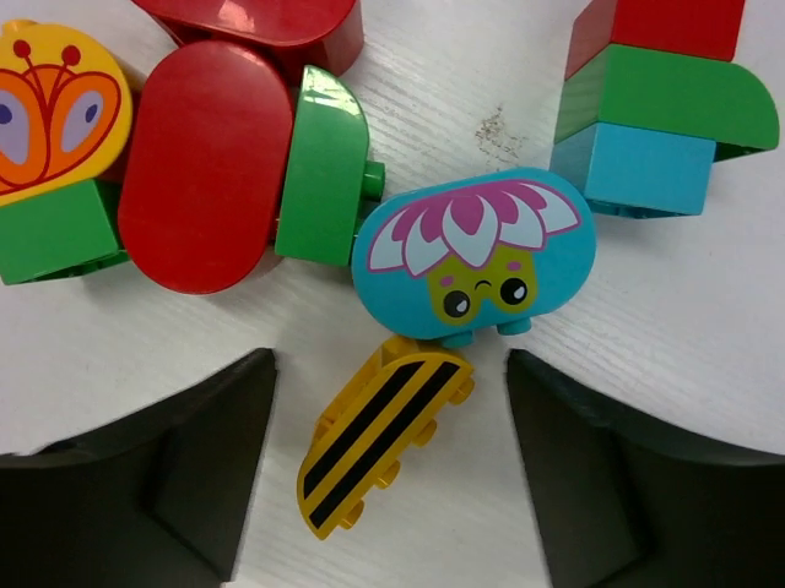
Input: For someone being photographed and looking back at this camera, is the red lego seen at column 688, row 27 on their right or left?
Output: left
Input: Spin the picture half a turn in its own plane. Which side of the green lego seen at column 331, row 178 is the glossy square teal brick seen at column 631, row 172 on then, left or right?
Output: left
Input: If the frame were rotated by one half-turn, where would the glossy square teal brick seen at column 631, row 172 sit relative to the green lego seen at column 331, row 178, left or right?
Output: left
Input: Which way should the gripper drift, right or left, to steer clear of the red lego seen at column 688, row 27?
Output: left
